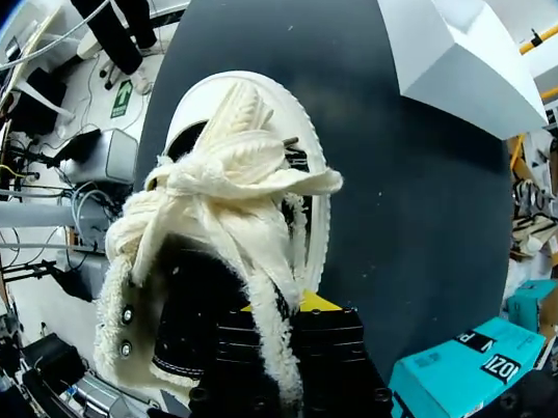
Measured from the camera, the spot at pixel (367, 179) is 26 cm away.
From the viewpoint, the spot at pixel (432, 180) is farther than the spot at pixel (426, 76) by approximately 6 cm.
From the viewpoint of this photo, the spot at pixel (372, 36) is 27 cm away.
The estimated depth of the spot at pixel (157, 51) from the camera is 98 cm.
The distance between the lens and the spot at pixel (253, 357) is 6 cm.
The distance from the camera to the spot at pixel (379, 253) is 25 cm.
